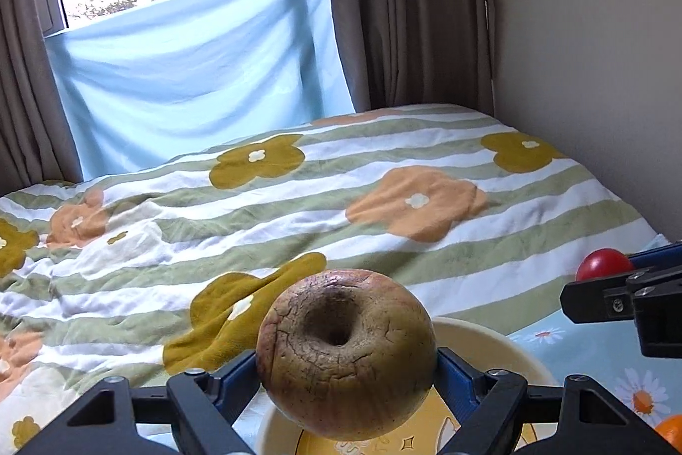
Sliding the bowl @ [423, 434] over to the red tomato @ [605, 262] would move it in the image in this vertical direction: up.
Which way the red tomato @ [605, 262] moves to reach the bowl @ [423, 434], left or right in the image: left.
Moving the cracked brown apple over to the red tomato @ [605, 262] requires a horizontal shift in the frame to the right.
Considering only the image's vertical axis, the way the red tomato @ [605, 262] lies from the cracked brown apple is up.
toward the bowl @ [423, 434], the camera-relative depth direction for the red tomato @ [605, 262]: farther
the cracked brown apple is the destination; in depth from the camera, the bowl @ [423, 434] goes closer
